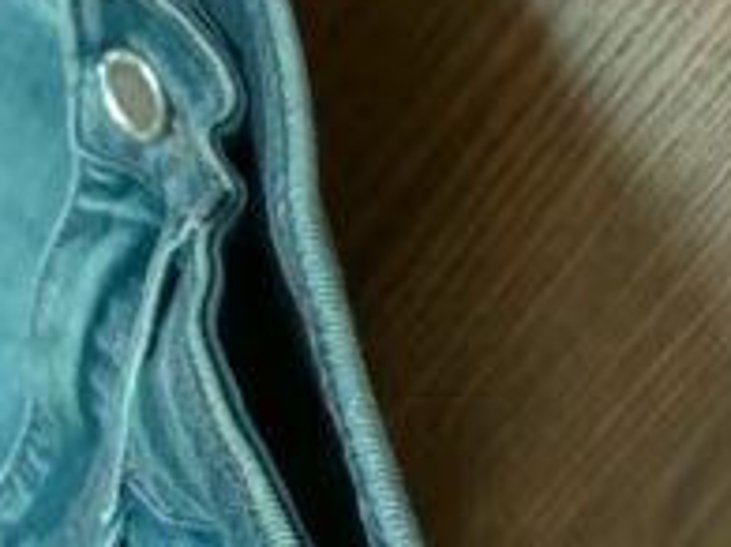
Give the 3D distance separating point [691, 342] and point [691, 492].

about 3.4 cm

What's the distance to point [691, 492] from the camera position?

about 26.9 cm

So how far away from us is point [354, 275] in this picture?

about 29.9 cm

